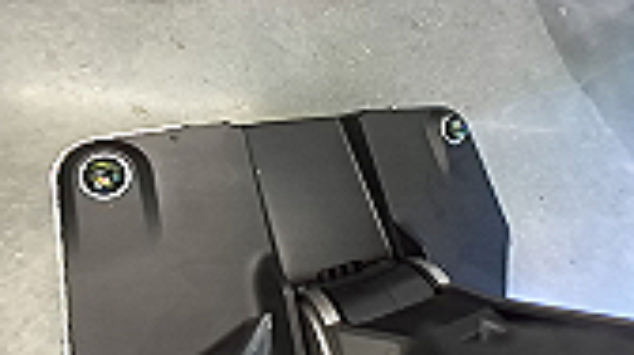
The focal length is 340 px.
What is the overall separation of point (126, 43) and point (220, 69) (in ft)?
0.671

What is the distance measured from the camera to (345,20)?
0.939m

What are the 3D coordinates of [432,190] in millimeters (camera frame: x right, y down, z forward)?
(193, 23, 574)

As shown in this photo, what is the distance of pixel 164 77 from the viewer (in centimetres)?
77.5

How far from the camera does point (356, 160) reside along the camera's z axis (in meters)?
0.576

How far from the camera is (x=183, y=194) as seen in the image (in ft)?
1.417

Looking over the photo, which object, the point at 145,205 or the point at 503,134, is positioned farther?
the point at 503,134

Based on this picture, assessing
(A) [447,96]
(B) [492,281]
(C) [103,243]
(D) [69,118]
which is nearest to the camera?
(C) [103,243]

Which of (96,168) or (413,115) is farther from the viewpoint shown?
(413,115)

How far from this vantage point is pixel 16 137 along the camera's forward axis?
64.7cm

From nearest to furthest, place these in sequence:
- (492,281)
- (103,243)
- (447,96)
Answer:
(103,243), (492,281), (447,96)

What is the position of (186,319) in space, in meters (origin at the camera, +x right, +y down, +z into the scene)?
(-0.151, 0.165, 0.397)

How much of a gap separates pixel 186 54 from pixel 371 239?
0.606m

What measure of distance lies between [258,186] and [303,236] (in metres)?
0.096

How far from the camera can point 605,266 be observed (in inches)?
47.29

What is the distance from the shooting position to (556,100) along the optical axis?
1.229 metres

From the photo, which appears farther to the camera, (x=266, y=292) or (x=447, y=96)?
(x=447, y=96)

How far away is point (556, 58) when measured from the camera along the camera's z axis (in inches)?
50.09

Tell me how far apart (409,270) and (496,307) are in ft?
0.387

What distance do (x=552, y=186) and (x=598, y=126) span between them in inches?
15.36

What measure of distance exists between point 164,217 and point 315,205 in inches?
8.32

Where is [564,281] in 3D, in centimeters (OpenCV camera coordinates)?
(79.9, 33.7, 110.6)

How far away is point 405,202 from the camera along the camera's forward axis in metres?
0.548
